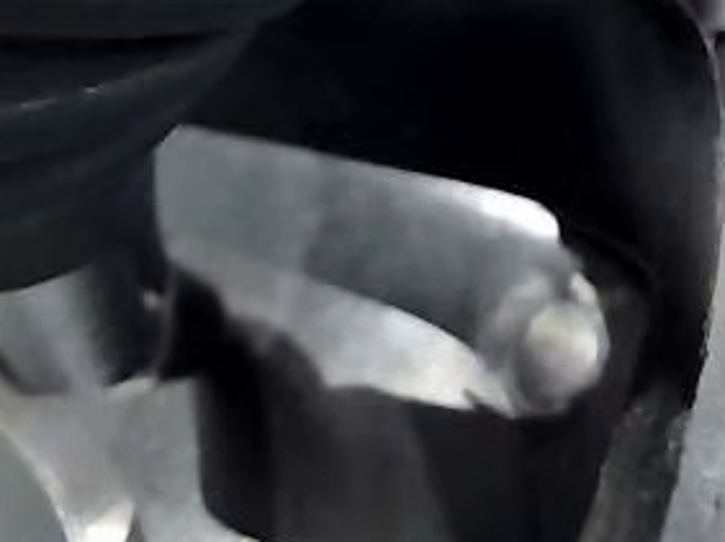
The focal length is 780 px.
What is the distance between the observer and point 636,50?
4.01 inches

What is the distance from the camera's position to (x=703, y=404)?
0.068 metres

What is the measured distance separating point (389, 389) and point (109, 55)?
7.1 cm

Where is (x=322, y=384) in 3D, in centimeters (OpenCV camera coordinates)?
(-0.6, 1.7, 12.0)

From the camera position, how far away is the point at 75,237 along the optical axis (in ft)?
0.256

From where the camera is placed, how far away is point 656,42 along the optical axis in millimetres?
99

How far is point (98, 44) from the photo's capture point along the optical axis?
2.22 inches

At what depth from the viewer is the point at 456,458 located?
0.355 feet

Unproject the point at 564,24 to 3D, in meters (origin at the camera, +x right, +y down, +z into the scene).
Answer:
(0.029, -0.036, 0.107)

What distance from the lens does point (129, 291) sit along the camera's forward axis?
0.091 m

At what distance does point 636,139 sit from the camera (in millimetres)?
106

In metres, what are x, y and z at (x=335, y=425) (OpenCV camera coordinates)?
(-0.004, 0.022, 0.116)

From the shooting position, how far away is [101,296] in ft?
0.291
